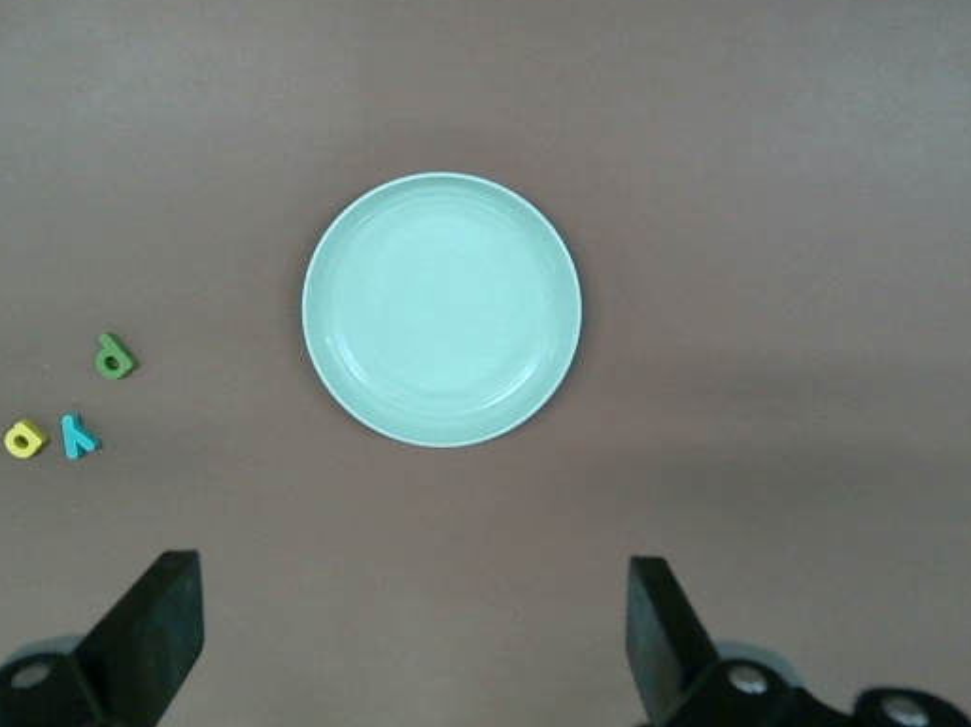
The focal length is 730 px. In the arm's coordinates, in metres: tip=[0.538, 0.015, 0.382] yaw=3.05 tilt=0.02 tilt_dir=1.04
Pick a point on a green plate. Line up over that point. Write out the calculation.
Green plate: pixel (442, 308)
Going straight down, the gripper lands at: (454, 319)
Gap right in the picture ≈ -0.008 m
Gap up in the picture ≈ 0.008 m
Picture right, in the arm's axes = (cos(yaw), sin(yaw)) = (cos(3.05), sin(3.05)) = (-0.996, 0.091)
Picture up, in the arm's axes = (-sin(yaw), cos(yaw)) = (-0.091, -0.996)
Move = gap right × picture right + gap up × picture up = -0.008 × (-0.996, 0.091) + 0.008 × (-0.091, -0.996) = (0.007, -0.009) m
New position = tip + move = (0.538, 0.015) + (0.007, -0.009) = (0.545, 0.006) m
Length of the move = √(0.007² + (-0.009)²) = 0.011 m
Lined up before moving (within 0.02 m)? 0.011 < 0.02, so yes
